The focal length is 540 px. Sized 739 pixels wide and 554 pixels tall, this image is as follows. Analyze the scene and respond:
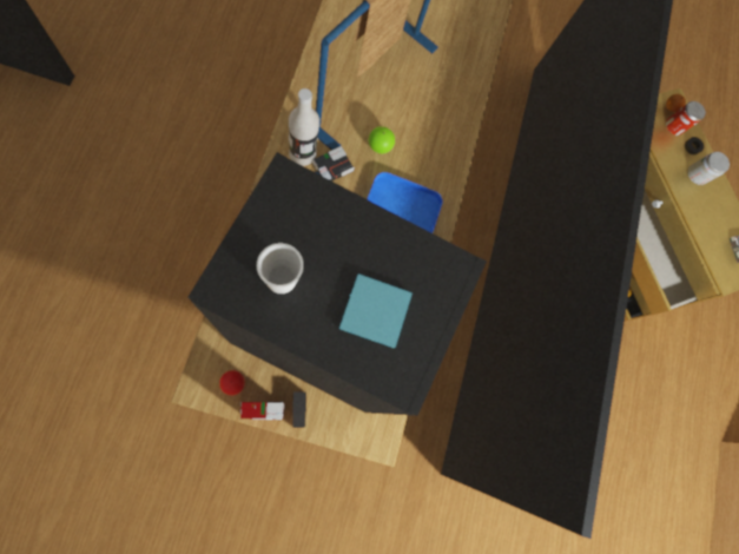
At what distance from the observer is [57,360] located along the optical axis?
76.89 inches

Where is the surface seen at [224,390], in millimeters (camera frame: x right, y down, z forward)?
(-354, 277, 1325)

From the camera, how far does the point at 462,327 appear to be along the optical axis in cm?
219.4

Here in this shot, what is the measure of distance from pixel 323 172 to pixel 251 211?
647 mm

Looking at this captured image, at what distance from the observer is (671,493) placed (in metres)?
2.154

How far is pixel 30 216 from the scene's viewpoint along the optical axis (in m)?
2.058

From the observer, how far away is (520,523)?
2045mm

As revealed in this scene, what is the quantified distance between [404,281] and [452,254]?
9.8 centimetres

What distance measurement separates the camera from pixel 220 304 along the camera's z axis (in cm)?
85.7

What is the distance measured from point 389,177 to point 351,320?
778 millimetres

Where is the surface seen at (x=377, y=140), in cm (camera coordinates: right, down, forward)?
(2.4, -38.3, 152.1)

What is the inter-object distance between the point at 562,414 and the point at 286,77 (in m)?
1.798

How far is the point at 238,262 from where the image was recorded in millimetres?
877

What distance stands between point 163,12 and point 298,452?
6.326ft

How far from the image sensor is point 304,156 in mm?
1484

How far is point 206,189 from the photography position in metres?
2.180

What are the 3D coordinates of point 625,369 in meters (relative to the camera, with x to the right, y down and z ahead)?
(1.062, 0.384, 2.249)
